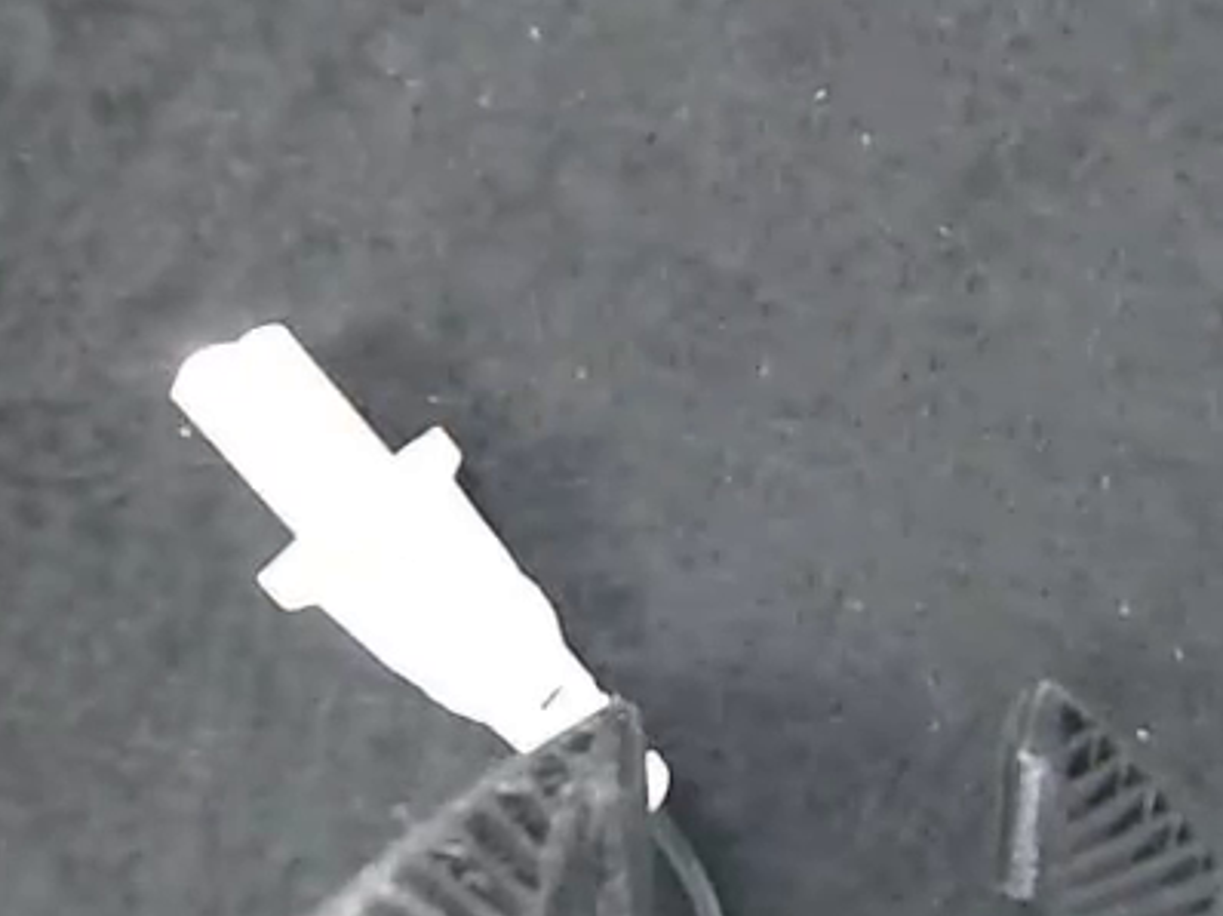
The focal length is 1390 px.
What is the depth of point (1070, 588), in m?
0.134
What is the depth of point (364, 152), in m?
0.127
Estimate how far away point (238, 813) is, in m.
0.128
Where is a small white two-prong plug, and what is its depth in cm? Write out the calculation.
Pixel: (397, 573)
Endpoints: (247, 332), (486, 726)
Apparent size = sqrt((486 - 247)^2 + (726 - 332)^2) = 461 px
Real size: about 4.1 cm
Depth = focal length * real size / apparent size = 1390 * 4.1 / 461 = 12.4 cm
